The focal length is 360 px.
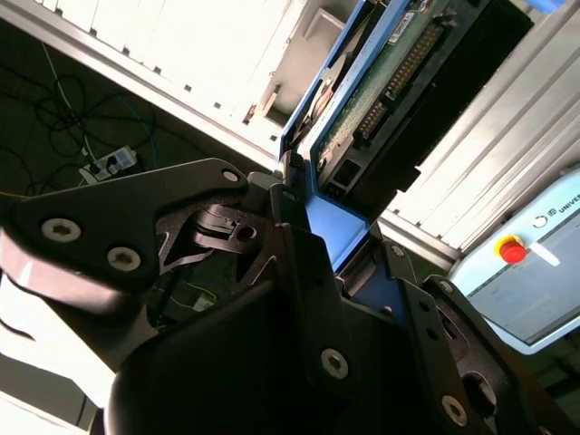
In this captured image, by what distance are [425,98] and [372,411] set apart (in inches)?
3.70

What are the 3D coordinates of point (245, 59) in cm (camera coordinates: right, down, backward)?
(-5.0, -18.1, -41.4)

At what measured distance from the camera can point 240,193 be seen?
11.0cm

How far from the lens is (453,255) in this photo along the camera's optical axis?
0.530 metres

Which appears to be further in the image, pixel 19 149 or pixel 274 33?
pixel 19 149

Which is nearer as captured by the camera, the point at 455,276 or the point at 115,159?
the point at 455,276

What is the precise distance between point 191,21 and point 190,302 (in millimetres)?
1431

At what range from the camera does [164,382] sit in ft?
0.187

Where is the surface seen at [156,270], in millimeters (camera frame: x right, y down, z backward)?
(-27, 11, -72)

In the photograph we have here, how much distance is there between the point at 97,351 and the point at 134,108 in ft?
4.570

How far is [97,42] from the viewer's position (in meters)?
0.408

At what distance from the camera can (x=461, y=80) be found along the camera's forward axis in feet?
0.367

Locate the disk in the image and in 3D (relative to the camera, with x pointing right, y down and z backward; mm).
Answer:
(390, 76), at (34, -47, -121)

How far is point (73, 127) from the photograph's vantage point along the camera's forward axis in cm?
132.4

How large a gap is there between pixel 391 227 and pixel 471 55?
419mm

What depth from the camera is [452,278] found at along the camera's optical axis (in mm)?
514

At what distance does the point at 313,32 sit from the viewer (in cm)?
37.9

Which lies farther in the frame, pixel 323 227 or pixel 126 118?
pixel 126 118
